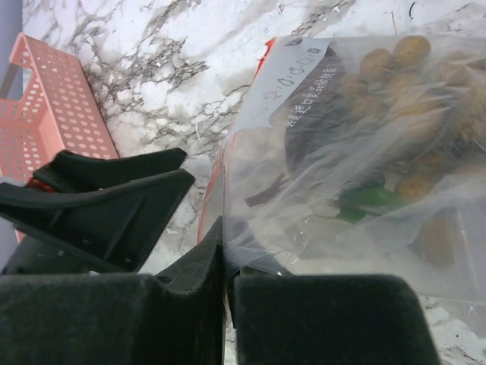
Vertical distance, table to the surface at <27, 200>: 194 mm
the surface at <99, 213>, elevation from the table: 157 mm
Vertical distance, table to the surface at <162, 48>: 0 mm
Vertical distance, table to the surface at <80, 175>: 123 mm
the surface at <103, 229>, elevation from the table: 154 mm
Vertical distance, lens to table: 265 mm
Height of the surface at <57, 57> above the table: 41 mm
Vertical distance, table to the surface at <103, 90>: 0 mm
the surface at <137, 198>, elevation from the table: 139 mm
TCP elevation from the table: 147 mm
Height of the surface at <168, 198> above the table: 123 mm
